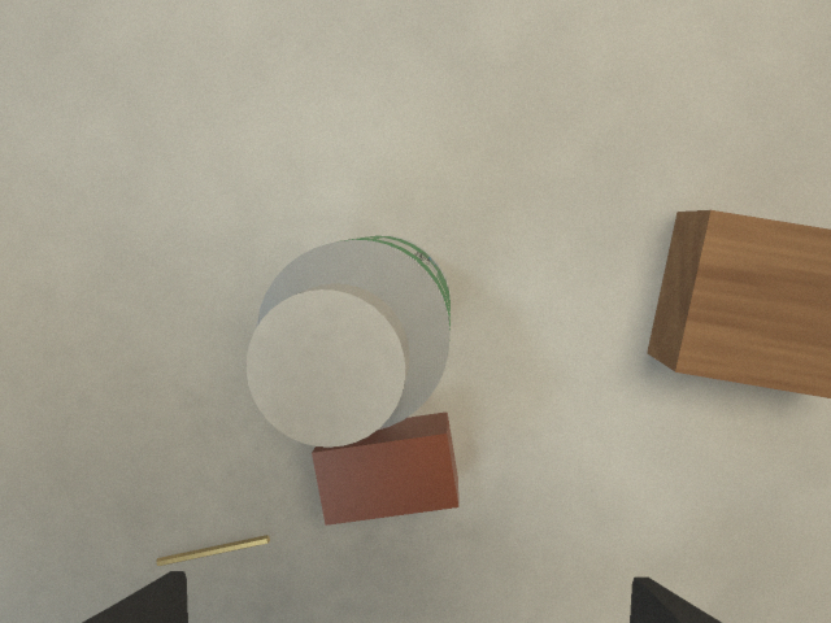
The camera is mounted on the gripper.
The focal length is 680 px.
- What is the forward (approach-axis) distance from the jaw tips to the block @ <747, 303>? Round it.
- The block @ <747, 303> is 9 cm ahead.
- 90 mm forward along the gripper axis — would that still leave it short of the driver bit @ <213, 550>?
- Yes.
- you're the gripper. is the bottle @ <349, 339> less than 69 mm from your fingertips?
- Yes.
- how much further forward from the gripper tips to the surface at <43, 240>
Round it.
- Around 13 cm forward.
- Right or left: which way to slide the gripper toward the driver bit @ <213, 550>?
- Should be left.
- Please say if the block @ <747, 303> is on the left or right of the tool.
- Right, judging by the image.
